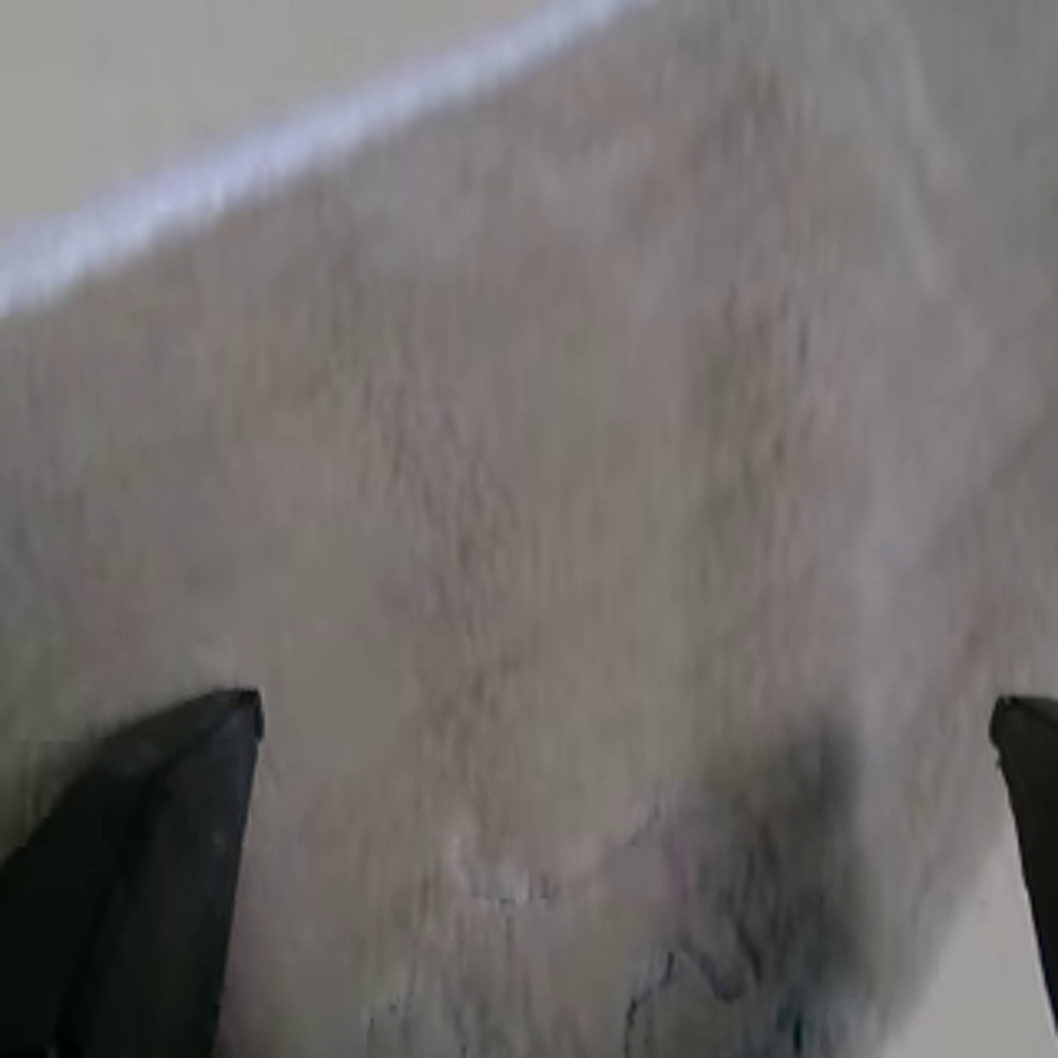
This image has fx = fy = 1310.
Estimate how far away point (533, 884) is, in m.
0.14
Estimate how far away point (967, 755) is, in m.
0.18
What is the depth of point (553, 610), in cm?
15.5
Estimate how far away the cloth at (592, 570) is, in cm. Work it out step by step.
True span ~ 13.8 cm
Edges: (278, 129), (905, 1010)
Apparent span = sqrt((905 - 278)**2 + (1010 - 129)**2) = 1081 px
Depth = focal length * true span / apparent span = 1310 * 13.8 / 1081 = 16.7 cm
